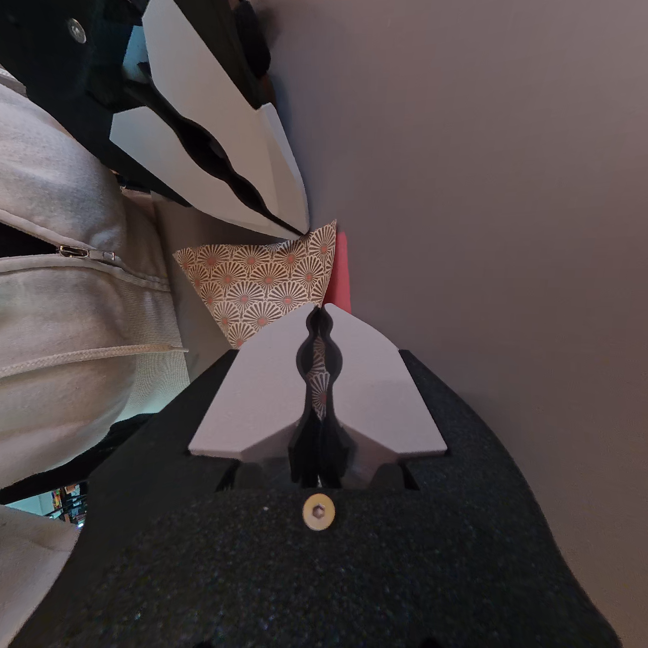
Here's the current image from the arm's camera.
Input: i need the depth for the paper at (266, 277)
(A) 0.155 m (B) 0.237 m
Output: A
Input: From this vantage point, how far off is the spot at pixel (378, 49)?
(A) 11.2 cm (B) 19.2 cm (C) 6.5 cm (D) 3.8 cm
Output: A
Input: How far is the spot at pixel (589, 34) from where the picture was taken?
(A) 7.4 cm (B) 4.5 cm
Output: A
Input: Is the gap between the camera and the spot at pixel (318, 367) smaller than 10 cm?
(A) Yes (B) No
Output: B
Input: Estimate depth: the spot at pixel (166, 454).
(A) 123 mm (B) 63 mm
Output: B
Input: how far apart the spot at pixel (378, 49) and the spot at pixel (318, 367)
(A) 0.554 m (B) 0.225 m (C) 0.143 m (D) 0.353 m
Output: C
